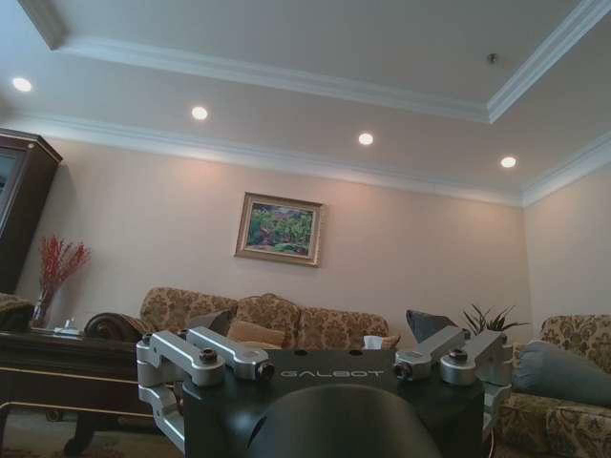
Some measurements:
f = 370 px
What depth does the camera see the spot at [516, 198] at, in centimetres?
Around 404.8 centimetres.

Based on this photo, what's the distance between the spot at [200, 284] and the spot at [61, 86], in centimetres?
Around 209.4 centimetres.

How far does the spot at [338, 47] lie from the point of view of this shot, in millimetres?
Around 2634 millimetres.

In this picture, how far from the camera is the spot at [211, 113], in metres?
Around 3.338 metres.

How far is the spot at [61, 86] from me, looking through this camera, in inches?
Around 125.5 inches.

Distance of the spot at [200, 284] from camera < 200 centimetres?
No.

